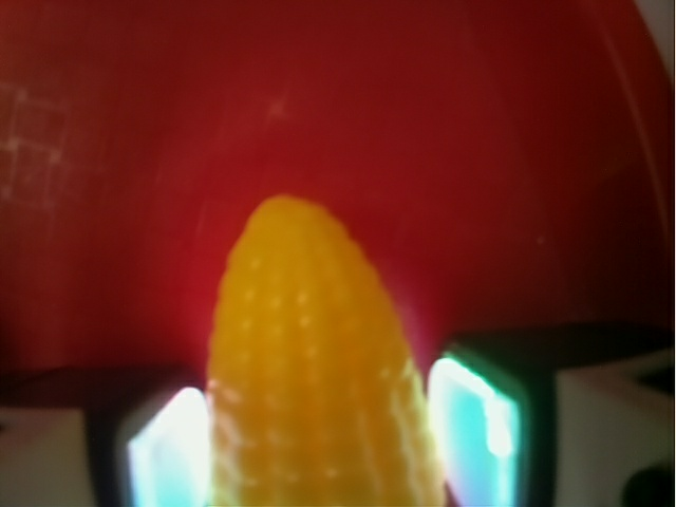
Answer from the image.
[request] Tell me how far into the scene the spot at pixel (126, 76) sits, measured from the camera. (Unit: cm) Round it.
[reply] 5 centimeters.
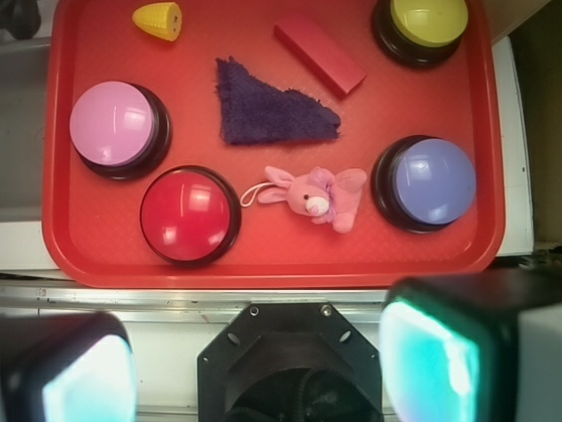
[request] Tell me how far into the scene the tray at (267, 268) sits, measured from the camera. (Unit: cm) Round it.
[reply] 29 centimeters.
